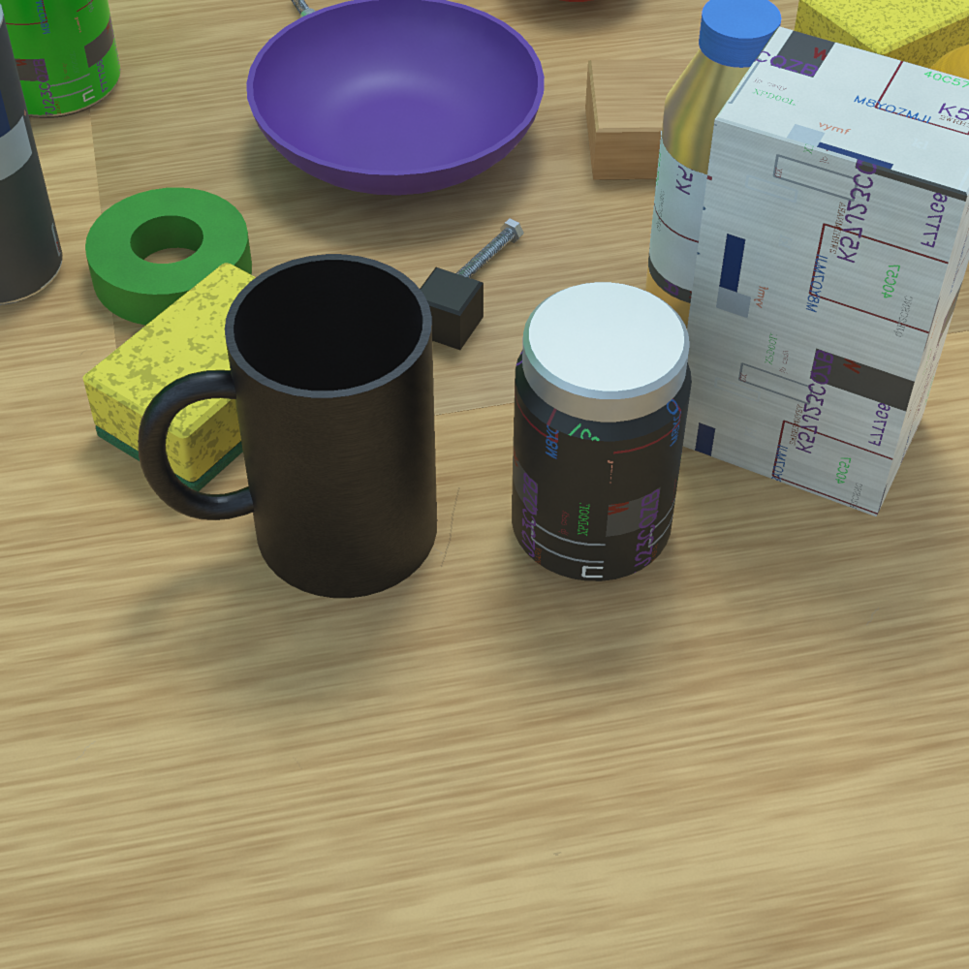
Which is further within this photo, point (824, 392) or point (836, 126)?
point (824, 392)

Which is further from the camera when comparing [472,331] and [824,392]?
[472,331]

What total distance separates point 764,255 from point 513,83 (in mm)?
260

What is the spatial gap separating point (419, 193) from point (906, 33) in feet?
0.83

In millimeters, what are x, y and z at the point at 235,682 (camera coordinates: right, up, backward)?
(-90, -72, -609)

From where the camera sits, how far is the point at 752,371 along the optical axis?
0.64 meters

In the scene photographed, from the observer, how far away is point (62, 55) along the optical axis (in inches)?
31.33

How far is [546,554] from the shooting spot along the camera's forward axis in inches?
24.79

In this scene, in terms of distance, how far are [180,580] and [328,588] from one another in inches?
2.27

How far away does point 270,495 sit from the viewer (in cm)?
60.2

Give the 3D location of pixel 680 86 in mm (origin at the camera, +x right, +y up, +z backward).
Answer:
(77, 156, -661)

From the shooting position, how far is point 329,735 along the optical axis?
59.4 centimetres

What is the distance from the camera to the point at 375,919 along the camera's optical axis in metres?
0.55

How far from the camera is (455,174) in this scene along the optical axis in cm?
75.1

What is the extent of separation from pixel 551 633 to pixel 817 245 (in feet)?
0.56

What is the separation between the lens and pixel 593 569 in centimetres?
62.7

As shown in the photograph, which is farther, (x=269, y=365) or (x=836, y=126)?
(x=269, y=365)
